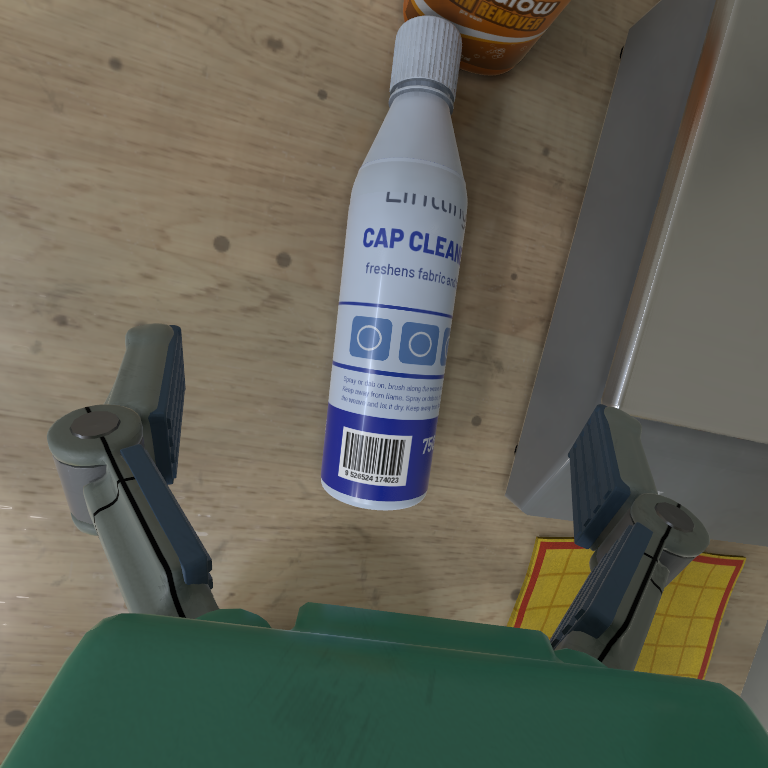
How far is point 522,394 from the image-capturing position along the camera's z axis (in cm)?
30.3

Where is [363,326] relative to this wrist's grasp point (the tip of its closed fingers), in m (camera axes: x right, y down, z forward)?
(-0.014, -0.034, 0.086)

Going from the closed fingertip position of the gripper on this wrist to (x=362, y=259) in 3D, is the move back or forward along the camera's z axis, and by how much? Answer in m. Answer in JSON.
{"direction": "forward", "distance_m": 0.084}

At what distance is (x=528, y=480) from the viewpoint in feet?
0.89

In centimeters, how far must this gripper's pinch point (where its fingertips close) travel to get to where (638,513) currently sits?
7.1

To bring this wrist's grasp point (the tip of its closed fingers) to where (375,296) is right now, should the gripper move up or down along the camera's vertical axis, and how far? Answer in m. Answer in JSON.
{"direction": "up", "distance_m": 0.050}

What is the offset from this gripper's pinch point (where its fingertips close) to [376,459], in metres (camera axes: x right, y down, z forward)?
(-0.007, 0.038, 0.091)

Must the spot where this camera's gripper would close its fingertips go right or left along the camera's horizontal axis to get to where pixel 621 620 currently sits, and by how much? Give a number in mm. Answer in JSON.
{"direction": "right", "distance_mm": 36}

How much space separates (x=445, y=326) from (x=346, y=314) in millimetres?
56

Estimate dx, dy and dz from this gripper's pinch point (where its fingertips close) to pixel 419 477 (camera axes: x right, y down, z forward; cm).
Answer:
(1.8, 5.0, 10.4)

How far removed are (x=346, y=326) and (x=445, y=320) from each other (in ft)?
0.18

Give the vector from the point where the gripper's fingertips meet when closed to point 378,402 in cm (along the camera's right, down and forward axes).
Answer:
(-0.6, 0.6, 8.7)

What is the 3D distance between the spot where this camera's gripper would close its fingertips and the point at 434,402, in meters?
0.11

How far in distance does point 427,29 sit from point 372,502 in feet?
0.82

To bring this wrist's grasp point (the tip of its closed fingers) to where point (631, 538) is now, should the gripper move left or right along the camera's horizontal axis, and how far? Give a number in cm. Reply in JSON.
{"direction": "right", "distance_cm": 4.8}

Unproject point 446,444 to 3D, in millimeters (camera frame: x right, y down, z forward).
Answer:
(47, 45, 298)

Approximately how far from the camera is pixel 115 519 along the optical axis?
0.222 feet

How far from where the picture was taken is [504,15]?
0.682 feet

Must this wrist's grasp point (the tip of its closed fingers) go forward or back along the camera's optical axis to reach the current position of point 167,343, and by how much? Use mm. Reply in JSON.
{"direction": "back", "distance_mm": 22}

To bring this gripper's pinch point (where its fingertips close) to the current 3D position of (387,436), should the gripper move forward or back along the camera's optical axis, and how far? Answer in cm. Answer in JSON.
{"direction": "forward", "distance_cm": 8.9}
